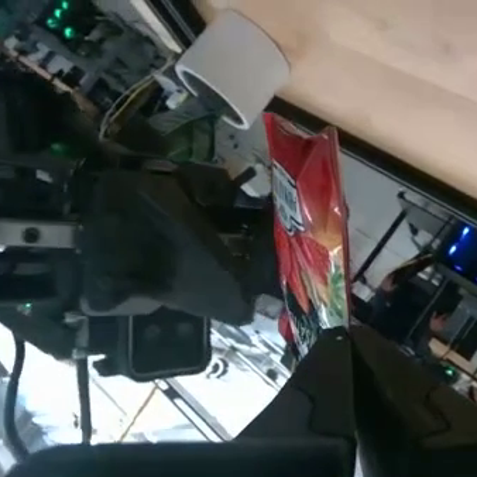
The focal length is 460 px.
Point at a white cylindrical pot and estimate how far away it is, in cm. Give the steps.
Pixel: (232, 68)
Endpoints: (197, 36), (271, 98)
Size in pixels = sqrt((271 - 197)**2 + (98 - 36)**2) = 97 px
Physical size ~ 9.0 cm
Distance from the camera = focal length * physical size / size in pixels = 460 * 9.0 / 97 = 42.7 cm
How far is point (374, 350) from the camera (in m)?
0.090
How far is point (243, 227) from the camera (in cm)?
23.3
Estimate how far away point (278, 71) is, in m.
0.458
